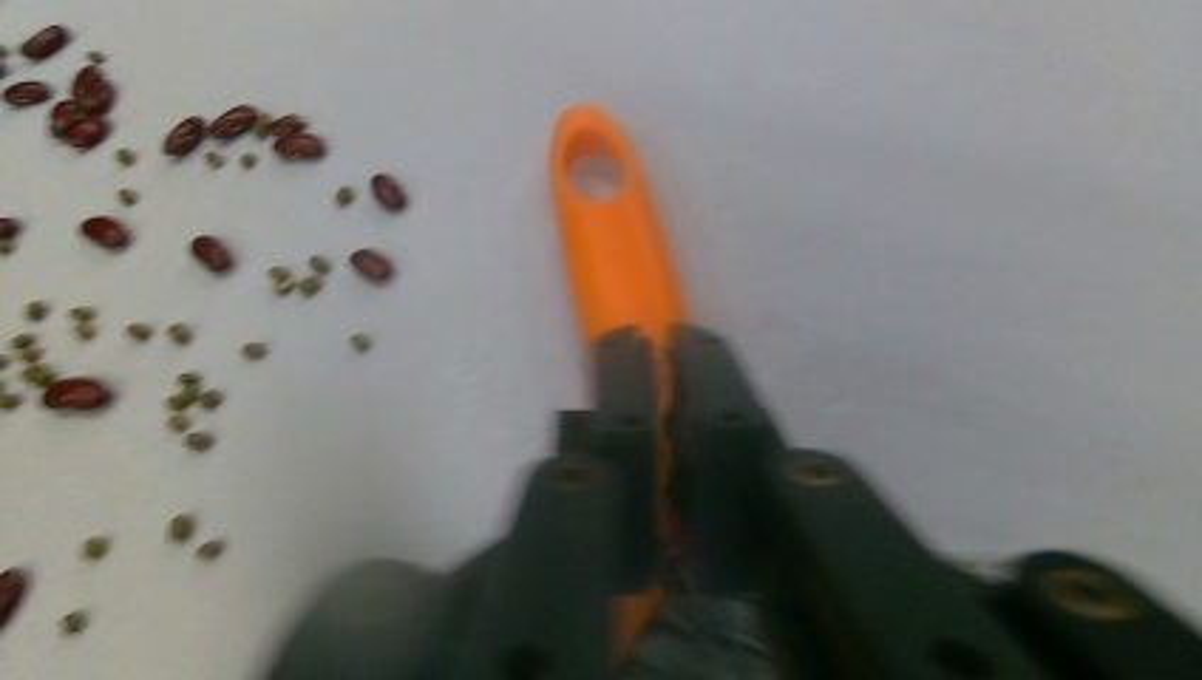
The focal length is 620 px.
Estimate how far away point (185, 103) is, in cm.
20.4
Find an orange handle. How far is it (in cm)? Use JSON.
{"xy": [619, 264], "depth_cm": 13.6}
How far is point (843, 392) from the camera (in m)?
0.137
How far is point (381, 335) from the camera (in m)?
0.157
